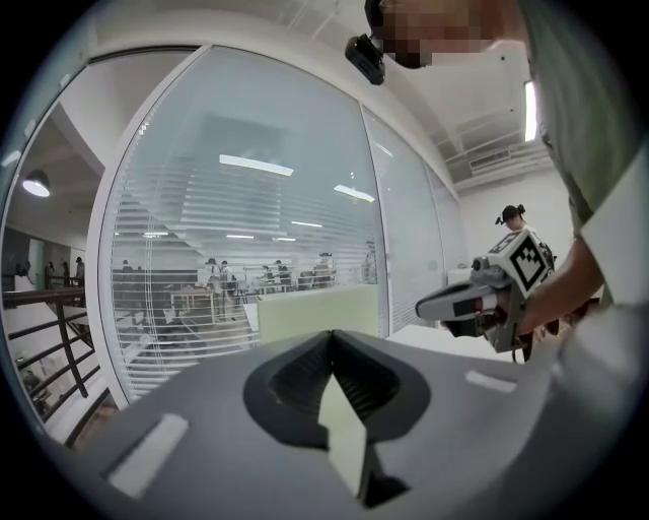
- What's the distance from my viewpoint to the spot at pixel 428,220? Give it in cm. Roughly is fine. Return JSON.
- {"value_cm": 116}
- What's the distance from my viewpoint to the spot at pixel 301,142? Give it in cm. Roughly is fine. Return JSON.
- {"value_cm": 54}
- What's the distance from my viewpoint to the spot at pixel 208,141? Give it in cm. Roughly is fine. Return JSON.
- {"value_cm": 34}
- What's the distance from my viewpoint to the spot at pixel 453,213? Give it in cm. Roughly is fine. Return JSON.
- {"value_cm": 191}
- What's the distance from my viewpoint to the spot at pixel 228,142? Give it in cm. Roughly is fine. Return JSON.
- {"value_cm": 38}
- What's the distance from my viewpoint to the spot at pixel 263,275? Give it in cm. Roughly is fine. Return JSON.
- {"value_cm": 43}
